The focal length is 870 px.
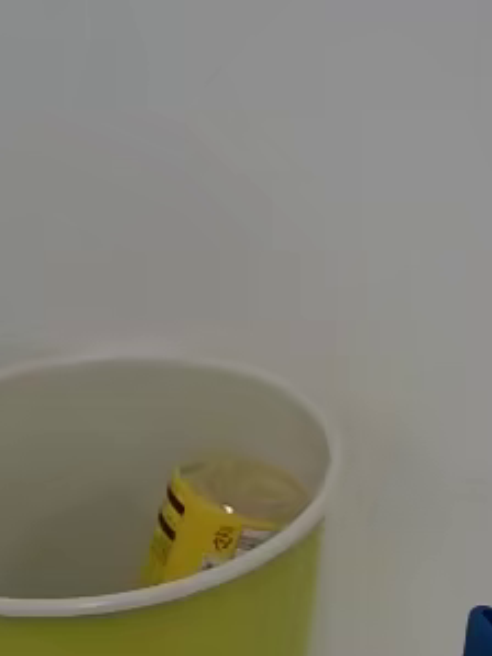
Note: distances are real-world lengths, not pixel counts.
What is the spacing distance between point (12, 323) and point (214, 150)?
138 mm

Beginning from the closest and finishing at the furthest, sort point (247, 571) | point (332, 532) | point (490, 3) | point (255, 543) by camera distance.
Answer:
point (247, 571)
point (255, 543)
point (490, 3)
point (332, 532)

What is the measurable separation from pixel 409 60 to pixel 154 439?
217 mm

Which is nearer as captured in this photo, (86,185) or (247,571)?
(247,571)

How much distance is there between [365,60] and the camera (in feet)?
1.314

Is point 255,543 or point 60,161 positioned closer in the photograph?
point 255,543

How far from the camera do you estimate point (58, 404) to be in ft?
1.442

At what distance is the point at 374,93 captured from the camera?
0.405 metres

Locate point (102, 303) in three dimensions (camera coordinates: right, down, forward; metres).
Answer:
(-0.074, -0.012, 0.440)

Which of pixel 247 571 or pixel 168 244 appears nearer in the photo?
pixel 247 571

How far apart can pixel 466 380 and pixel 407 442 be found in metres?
0.044

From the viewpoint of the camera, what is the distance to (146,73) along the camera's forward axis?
40.4cm

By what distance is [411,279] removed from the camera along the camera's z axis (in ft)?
1.417

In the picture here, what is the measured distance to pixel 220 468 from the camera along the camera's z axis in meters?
0.403

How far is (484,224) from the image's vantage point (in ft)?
1.384

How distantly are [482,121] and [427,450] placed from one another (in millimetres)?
167

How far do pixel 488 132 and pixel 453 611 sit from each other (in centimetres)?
26.6

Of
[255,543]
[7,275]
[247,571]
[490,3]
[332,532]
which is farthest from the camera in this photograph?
[332,532]

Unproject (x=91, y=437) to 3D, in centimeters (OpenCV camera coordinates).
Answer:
(-8.1, 5.8, 44.7)

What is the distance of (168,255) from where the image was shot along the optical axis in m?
0.431

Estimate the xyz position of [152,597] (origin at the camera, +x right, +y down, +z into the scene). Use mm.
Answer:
(-29, 84, 262)

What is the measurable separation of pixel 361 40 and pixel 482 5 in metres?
0.051

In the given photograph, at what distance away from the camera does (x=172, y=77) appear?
0.404 meters
